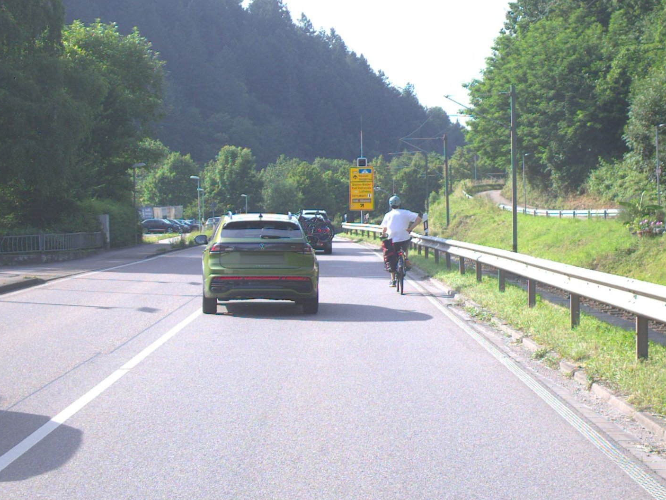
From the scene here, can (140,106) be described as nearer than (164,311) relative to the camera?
No

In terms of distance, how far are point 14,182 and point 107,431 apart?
134 ft

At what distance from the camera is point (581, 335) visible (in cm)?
1748

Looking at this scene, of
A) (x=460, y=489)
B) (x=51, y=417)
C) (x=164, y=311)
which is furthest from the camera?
(x=164, y=311)

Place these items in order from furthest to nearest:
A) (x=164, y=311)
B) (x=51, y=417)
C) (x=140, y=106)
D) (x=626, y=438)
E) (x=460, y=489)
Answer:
(x=140, y=106) > (x=164, y=311) > (x=51, y=417) > (x=626, y=438) > (x=460, y=489)

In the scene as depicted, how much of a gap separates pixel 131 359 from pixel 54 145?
34.2m

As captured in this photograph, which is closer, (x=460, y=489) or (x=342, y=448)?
(x=460, y=489)

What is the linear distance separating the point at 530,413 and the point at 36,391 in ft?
13.8

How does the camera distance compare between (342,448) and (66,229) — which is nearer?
(342,448)

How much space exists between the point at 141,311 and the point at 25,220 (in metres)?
32.6

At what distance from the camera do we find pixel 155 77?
72.4 metres

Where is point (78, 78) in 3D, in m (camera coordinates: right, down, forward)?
(-8.19, -5.46, 52.21)

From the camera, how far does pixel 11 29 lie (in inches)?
1988

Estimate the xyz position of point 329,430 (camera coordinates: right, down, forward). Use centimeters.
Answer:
(-3, 125, 1137)

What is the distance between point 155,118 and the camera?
72.3 m

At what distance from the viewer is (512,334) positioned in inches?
798

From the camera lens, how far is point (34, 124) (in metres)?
49.8

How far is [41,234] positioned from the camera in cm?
5057

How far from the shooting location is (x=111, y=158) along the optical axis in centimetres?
6576

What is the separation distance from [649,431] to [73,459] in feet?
13.2

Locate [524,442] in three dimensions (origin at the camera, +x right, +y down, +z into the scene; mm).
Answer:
(1281, 1278, 10841)

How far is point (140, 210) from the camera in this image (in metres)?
64.2

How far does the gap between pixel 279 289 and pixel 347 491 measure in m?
13.8
